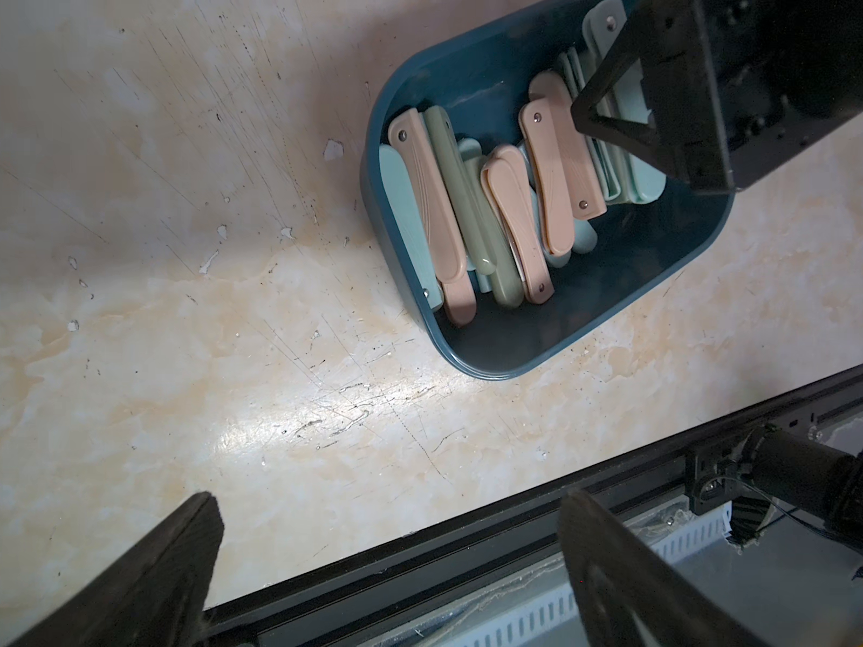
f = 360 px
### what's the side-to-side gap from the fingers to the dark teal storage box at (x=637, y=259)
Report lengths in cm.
17.8 to the right

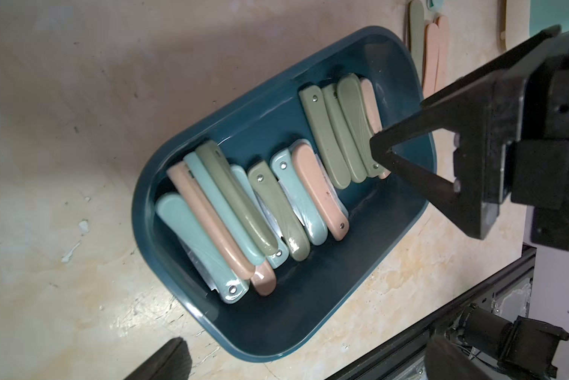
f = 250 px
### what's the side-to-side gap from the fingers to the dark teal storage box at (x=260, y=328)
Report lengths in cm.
3.3 to the left

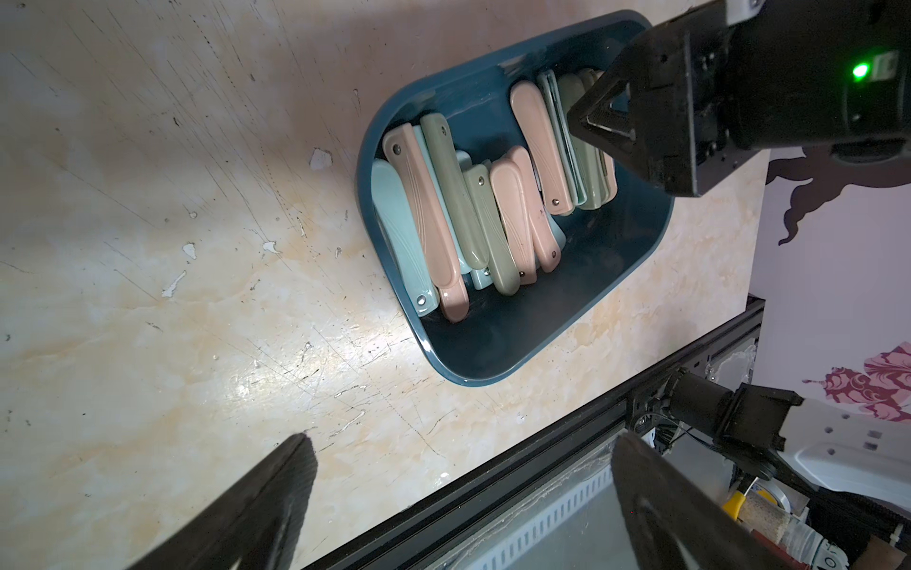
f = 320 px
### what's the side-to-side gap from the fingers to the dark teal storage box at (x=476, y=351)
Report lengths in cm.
1.3 to the right

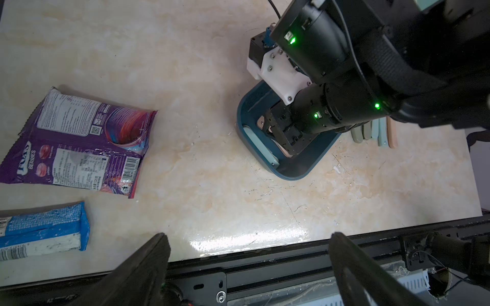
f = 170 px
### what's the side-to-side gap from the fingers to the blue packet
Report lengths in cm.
25.7 to the left

